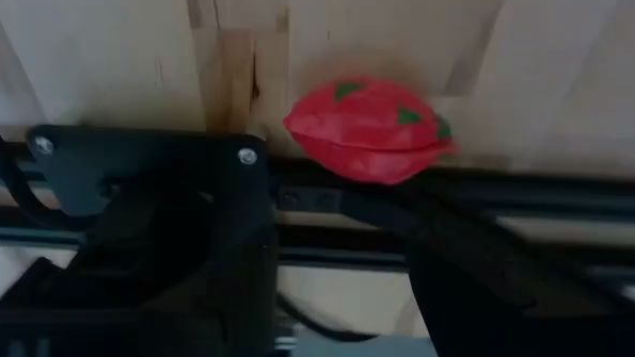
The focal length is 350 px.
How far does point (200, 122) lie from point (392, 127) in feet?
0.36

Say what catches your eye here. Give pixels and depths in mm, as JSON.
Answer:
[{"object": "black frame rail", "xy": [565, 191], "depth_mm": 201}]

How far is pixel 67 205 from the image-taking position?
0.653 feet

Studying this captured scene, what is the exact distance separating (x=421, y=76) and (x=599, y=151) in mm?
117

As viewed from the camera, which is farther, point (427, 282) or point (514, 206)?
point (514, 206)

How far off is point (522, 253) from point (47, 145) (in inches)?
9.43

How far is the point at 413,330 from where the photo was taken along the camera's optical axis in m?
0.31

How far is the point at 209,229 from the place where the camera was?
0.19 m

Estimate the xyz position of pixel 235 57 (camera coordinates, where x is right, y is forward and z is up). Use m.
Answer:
(-0.041, 0.173, 0.061)

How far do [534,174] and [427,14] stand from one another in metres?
0.12

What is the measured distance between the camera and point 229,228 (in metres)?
0.20

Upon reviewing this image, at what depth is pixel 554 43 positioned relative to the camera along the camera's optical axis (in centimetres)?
16.5

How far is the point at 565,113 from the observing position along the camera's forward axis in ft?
0.61

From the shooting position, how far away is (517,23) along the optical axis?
160 millimetres

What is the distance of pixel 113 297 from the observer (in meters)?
0.14

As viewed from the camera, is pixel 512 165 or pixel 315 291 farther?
pixel 315 291

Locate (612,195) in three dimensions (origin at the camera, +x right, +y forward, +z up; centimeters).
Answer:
(17.0, 20.0, -1.0)

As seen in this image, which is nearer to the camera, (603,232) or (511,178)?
(511,178)
